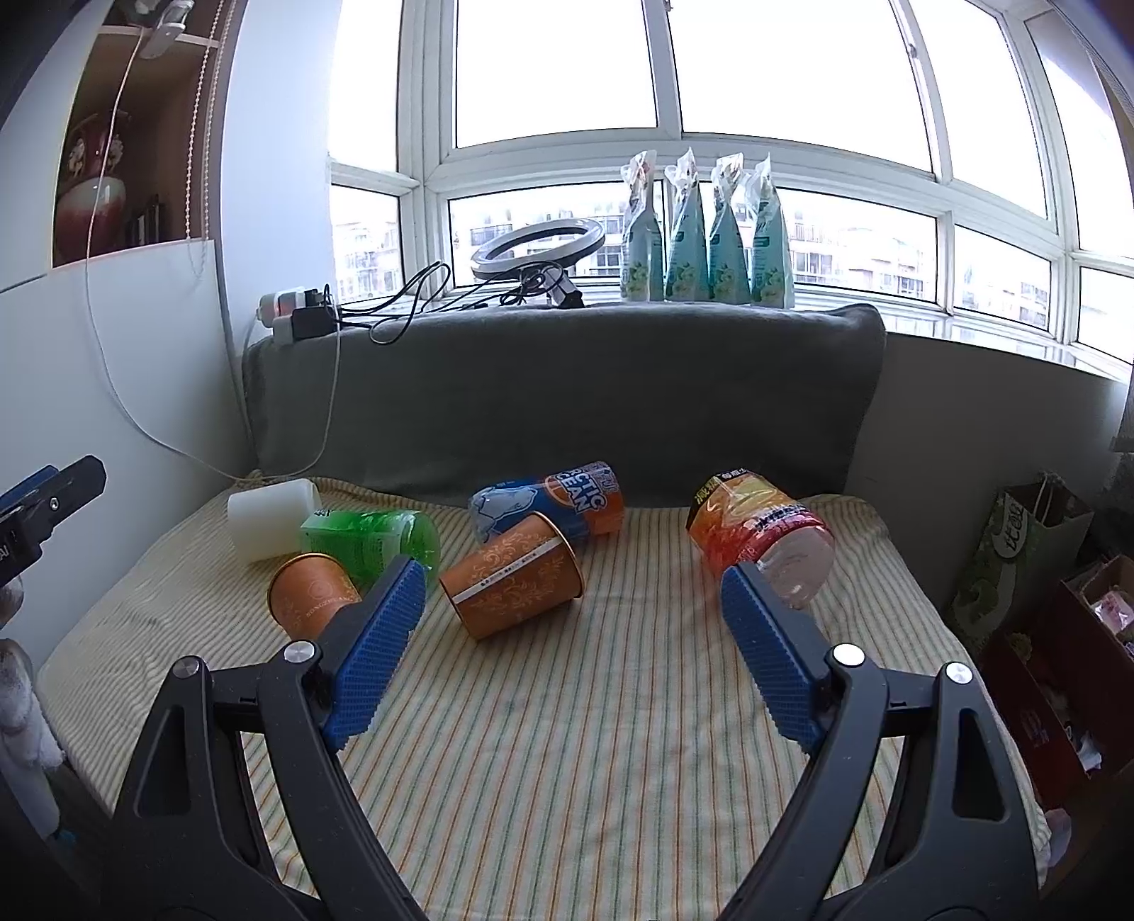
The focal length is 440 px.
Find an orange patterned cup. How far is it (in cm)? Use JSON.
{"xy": [525, 570], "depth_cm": 27.6}
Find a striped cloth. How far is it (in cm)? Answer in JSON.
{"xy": [596, 759], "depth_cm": 19.0}
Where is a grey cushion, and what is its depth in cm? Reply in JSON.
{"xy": [675, 394], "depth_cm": 43.3}
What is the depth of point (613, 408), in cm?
44.9
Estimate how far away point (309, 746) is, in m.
0.046
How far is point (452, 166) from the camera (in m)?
1.043
